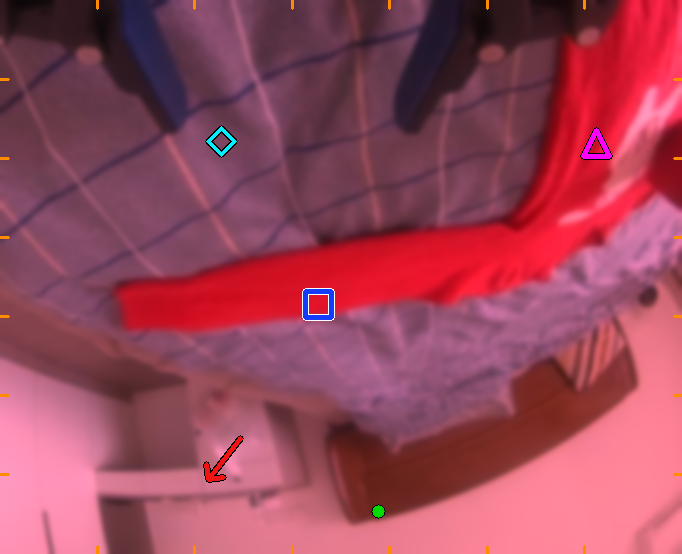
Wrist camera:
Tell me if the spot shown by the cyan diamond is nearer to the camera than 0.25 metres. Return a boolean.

true

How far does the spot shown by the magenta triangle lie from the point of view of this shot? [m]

It's roughly 0.23 metres from the lens.

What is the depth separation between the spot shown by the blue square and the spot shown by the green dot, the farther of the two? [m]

I'd say 1.29 metres.

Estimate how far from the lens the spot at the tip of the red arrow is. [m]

It's roughly 1.46 metres from the lens.

